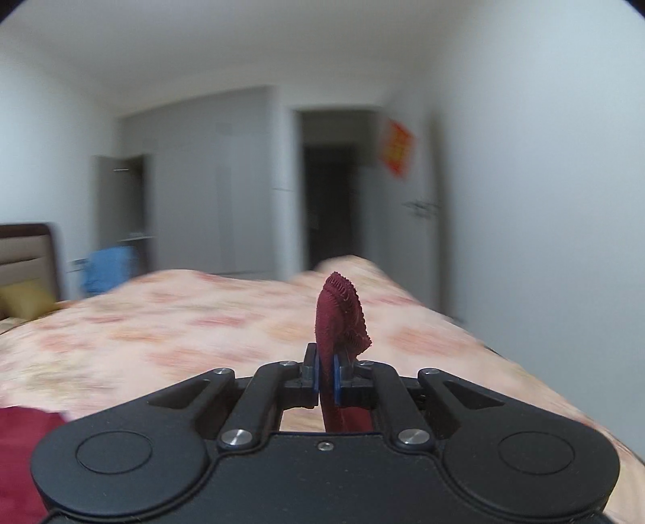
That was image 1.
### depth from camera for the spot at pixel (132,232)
2.83 meters

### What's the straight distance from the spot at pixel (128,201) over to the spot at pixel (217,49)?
1.88 meters

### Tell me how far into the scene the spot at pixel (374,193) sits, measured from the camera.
3.88 meters

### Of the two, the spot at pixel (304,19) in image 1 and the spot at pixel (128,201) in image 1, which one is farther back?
the spot at pixel (128,201) in image 1

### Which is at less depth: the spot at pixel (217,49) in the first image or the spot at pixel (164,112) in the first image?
the spot at pixel (217,49) in the first image

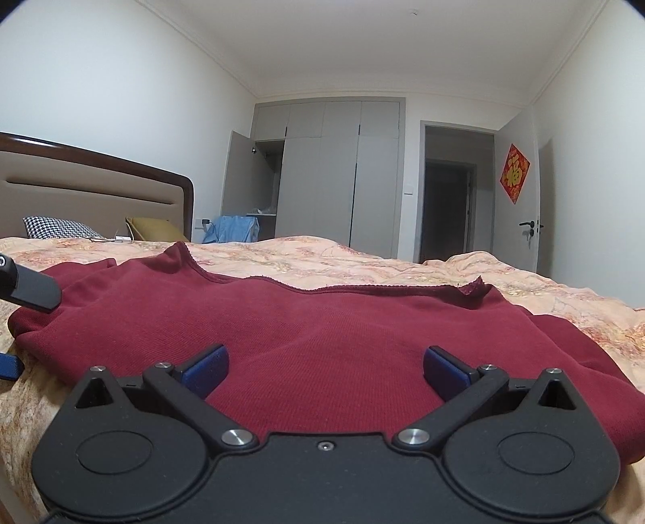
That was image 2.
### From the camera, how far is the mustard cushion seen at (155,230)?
1.60 meters

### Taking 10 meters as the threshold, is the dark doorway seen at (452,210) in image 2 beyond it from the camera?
no

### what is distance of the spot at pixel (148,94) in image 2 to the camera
1.66 meters

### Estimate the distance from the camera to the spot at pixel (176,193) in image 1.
2.56 meters

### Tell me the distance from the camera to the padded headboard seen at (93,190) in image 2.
1.27 meters

